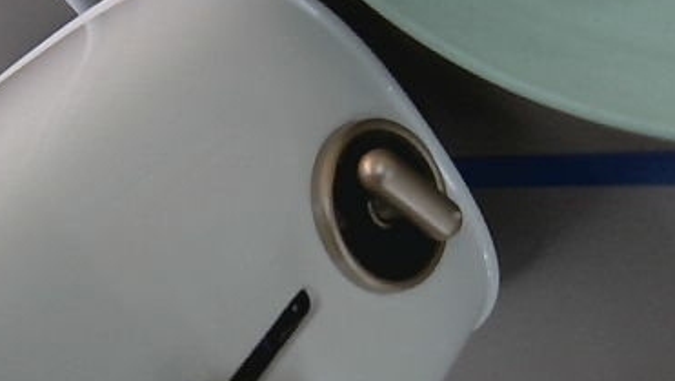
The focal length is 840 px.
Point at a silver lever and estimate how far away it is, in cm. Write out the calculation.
Position in the image: (388, 177)
Edge pixels: (358, 164), (452, 236)
Apparent size = √((452 − 358)² + (236 − 164)²) = 118 px
Physical size ≈ 2.6 cm
Distance = focal length × physical size / apparent size = 840 × 2.6 / 118 = 18.5 cm
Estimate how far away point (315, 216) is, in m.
0.183
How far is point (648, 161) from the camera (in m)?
0.189
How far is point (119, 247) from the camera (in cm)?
16.3
